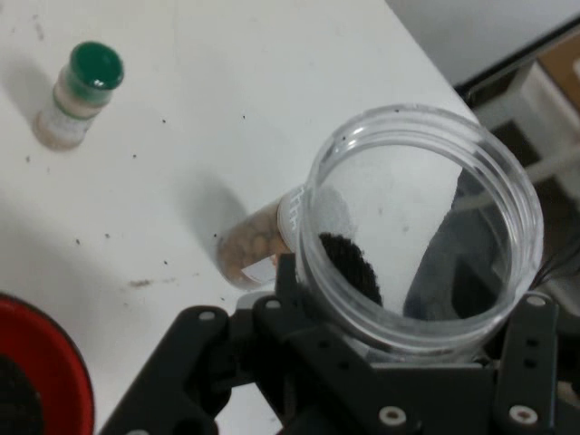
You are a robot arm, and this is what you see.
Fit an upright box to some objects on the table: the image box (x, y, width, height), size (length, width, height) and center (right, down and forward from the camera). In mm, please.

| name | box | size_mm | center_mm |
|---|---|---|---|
| green lid spice bottle | [33, 42, 90, 108] | [37, 35, 103] | [-162, -86, 415] |

